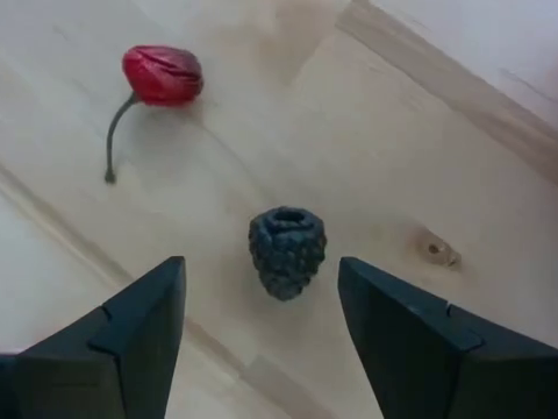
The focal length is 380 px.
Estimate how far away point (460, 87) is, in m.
0.11
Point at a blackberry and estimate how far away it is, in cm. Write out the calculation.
Position in the image: (286, 231)
Endpoints: (278, 207), (301, 291)
Span in the image = sqrt((301 - 278)**2 + (291 - 207)**2) = 87 px
Physical span ~ 2.5 cm
Depth = focal length * physical span / span in the image = 380 * 2.5 / 87 = 10.9 cm
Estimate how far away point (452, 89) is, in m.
0.11
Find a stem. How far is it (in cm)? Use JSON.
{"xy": [111, 178], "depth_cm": 13.2}
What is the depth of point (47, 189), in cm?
13.7
